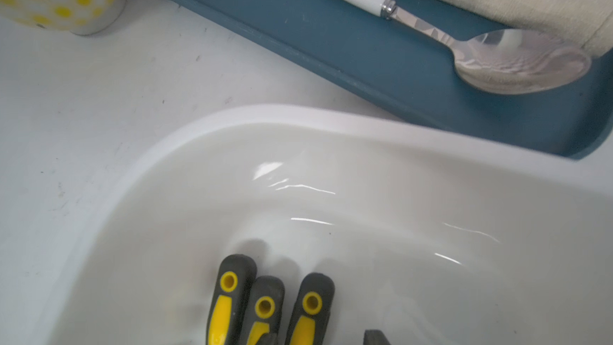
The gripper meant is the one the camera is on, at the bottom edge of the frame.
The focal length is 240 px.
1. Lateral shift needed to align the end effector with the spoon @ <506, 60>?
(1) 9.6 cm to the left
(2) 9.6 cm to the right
(2)
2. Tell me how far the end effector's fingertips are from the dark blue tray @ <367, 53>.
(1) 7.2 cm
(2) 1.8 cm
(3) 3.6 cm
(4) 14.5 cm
(4)
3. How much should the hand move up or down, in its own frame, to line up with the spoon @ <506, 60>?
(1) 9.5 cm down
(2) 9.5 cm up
(2)
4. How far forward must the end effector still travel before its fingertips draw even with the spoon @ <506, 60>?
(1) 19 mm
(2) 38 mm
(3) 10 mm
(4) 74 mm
(4)
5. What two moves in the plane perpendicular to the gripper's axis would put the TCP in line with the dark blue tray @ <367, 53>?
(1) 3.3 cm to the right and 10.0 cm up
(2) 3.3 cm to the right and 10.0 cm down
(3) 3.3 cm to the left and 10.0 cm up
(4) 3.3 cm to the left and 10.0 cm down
(1)
